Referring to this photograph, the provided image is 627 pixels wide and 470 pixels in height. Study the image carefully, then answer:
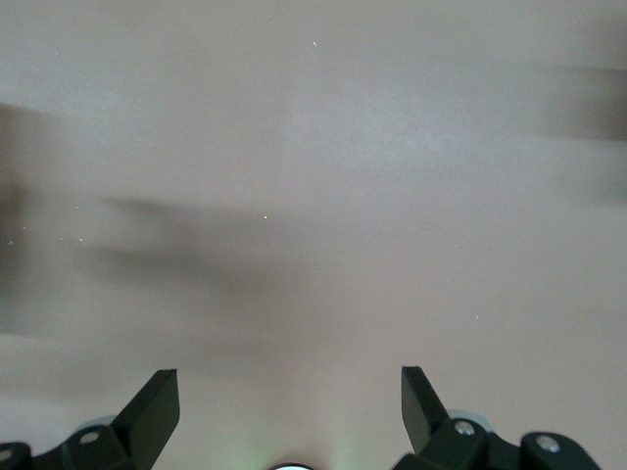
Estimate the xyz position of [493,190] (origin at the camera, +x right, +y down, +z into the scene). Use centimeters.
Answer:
(28.0, -7.3, 59.6)

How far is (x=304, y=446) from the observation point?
0.691 m

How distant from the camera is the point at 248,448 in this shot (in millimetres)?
696

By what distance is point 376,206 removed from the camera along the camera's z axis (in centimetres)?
60.7

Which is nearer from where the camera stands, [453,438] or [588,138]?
[453,438]

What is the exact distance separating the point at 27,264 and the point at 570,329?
930mm

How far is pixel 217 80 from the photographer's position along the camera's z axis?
580mm

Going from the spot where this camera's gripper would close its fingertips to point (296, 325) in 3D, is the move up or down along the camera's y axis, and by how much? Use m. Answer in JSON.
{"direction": "down", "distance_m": 0.092}

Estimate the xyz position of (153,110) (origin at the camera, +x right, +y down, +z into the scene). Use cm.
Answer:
(-25.5, -19.8, 59.1)

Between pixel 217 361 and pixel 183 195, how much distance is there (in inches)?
11.62

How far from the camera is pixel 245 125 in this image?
1.940 ft

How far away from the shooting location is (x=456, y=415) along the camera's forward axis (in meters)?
0.667

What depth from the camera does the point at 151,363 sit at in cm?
67.0

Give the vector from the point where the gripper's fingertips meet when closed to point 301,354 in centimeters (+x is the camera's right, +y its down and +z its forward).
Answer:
(-1.5, 14.6, 49.4)

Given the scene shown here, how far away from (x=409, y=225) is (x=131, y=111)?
1.564 feet

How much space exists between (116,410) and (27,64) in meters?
0.603

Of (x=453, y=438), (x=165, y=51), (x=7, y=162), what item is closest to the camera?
(x=453, y=438)

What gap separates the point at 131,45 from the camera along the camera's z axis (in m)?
0.574

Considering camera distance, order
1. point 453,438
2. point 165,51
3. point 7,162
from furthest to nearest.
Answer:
point 7,162, point 165,51, point 453,438

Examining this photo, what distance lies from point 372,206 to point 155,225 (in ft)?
1.175

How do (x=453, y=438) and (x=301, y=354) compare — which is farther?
(x=301, y=354)

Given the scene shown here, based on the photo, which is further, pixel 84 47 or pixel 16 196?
pixel 16 196

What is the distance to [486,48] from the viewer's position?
22.03 inches

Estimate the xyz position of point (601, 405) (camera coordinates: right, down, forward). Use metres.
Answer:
(0.498, 0.296, 0.656)

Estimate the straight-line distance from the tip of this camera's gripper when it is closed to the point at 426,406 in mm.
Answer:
64

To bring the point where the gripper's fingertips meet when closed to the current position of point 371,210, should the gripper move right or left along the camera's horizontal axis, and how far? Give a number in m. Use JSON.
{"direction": "right", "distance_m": 0.100}

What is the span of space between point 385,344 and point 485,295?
186 millimetres
